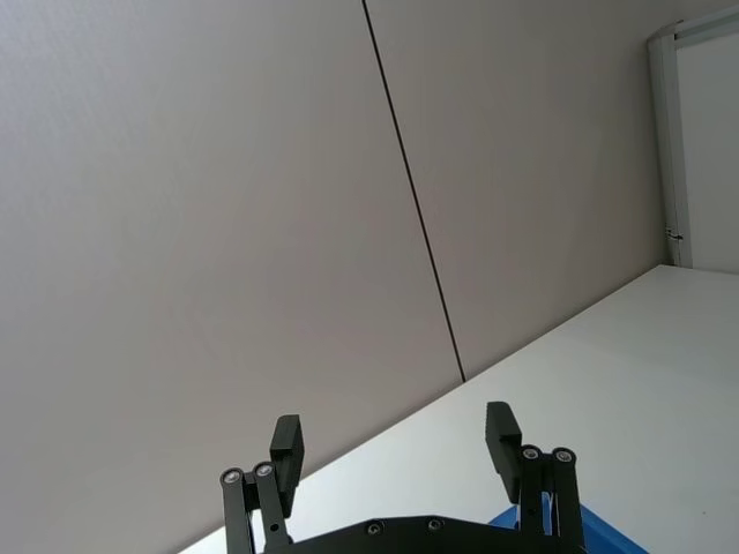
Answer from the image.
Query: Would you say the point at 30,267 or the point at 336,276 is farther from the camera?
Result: the point at 336,276
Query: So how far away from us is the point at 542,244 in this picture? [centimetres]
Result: about 64.2 cm
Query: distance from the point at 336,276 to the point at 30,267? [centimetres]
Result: about 28.4 cm
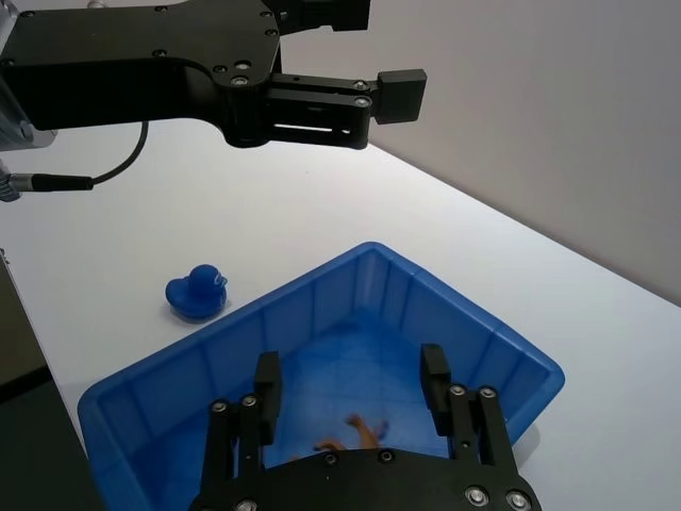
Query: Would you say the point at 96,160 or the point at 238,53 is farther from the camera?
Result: the point at 96,160
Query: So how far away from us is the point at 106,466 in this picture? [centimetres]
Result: about 20.9 cm
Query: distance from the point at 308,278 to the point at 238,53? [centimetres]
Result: about 19.1 cm
